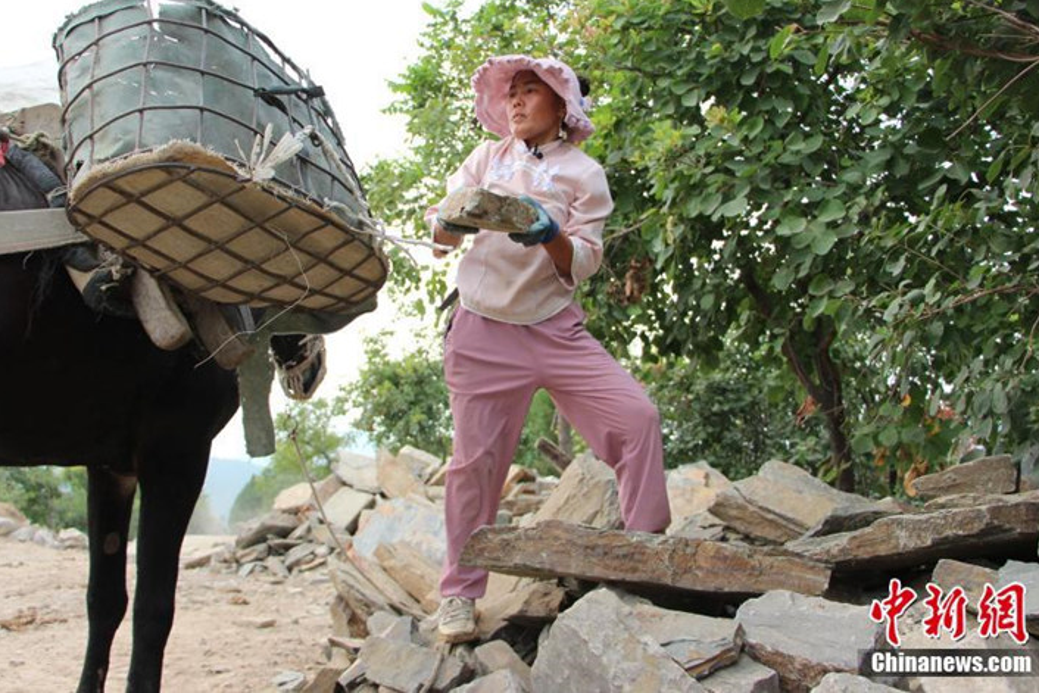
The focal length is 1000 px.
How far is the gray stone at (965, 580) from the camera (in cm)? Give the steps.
Edge pixels: (938, 561), (982, 595)
Actual size ≈ 13.6 cm
Size in pixels = √((982 − 938)² + (595 − 561)²) = 56 px
Distance = focal length × actual size ÷ size in pixels = 1000 × 13.6 ÷ 56 = 242.9 cm
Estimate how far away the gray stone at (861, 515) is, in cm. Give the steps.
Edge pixels: (809, 529), (905, 507)
Actual size ≈ 29.6 cm
Size in pixels = √((905 − 809)² + (529 − 507)²) = 98 px
Distance = focal length × actual size ÷ size in pixels = 1000 × 29.6 ÷ 98 = 302.0 cm
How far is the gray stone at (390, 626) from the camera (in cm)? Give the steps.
Edge pixels: (366, 623), (413, 628)
Actual size ≈ 14.2 cm
Size in pixels = √((413 − 366)² + (628 − 623)²) = 47 px
Distance = focal length × actual size ÷ size in pixels = 1000 × 14.2 ÷ 47 = 302.1 cm
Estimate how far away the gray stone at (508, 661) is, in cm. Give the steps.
Edge pixels: (475, 649), (530, 674)
Actual size ≈ 16.9 cm
Size in pixels = √((530 − 475)² + (674 − 649)²) = 60 px
Distance = focal length × actual size ÷ size in pixels = 1000 × 16.9 ÷ 60 = 281.7 cm
